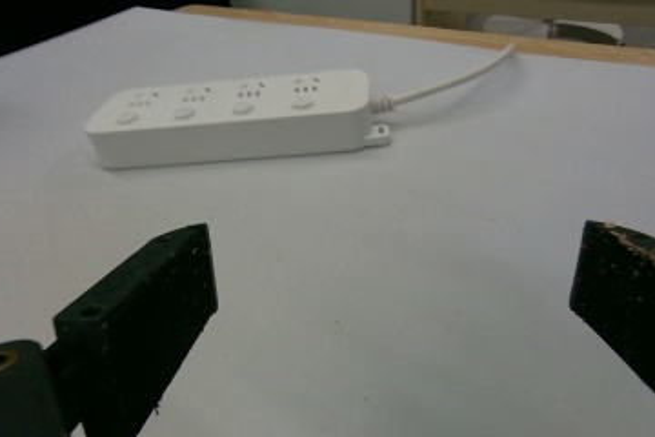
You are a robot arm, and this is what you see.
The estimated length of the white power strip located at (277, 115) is 19.4cm.
